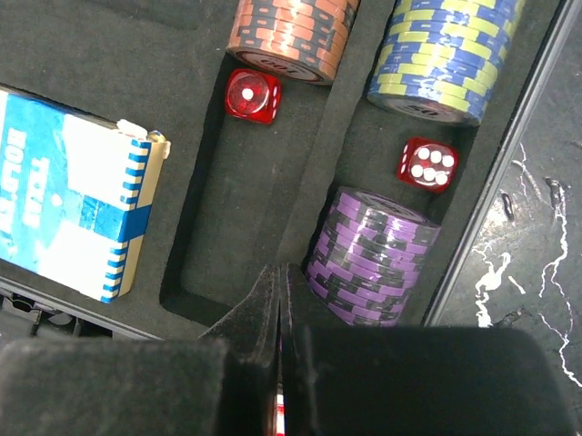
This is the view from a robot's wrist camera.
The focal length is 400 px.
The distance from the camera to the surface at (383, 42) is 0.137 meters.
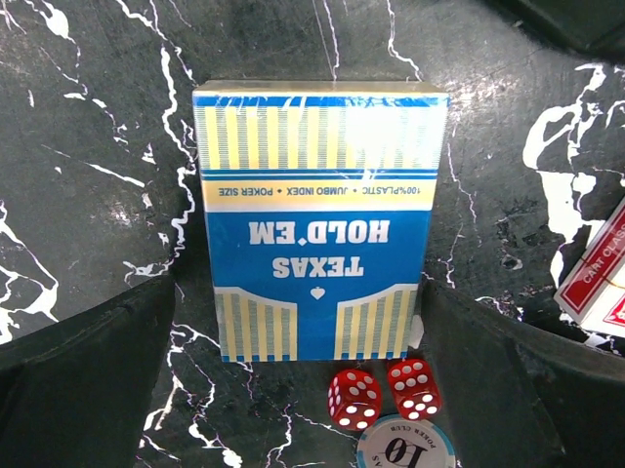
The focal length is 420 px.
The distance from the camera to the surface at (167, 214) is 0.141 meters.
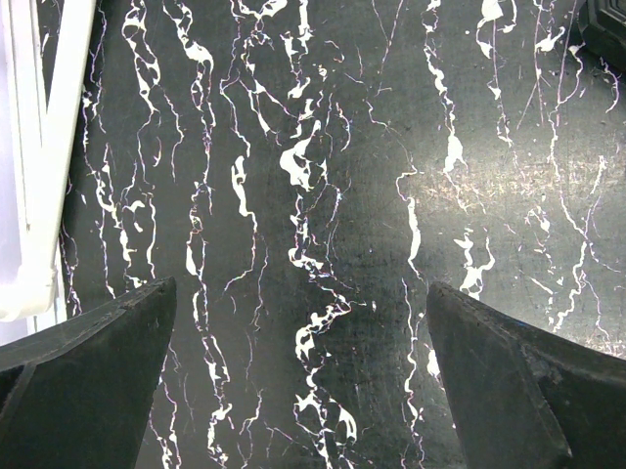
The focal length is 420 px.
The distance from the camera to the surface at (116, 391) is 0.103 meters.
